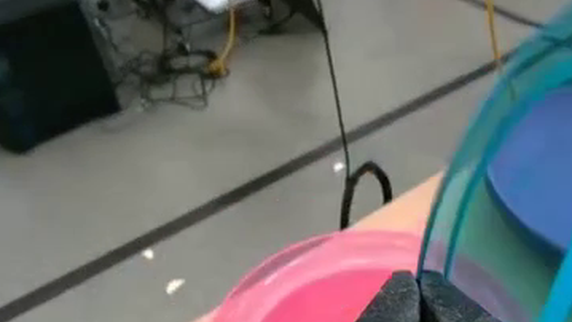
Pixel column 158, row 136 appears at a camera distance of 7.3 feet.
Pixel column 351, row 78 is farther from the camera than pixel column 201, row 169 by 1.2 feet.
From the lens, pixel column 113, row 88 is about 7.6 feet away.
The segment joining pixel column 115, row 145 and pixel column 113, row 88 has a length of 0.8 feet.
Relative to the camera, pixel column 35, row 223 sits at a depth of 6.2 feet.
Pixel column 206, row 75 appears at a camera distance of 8.3 feet.
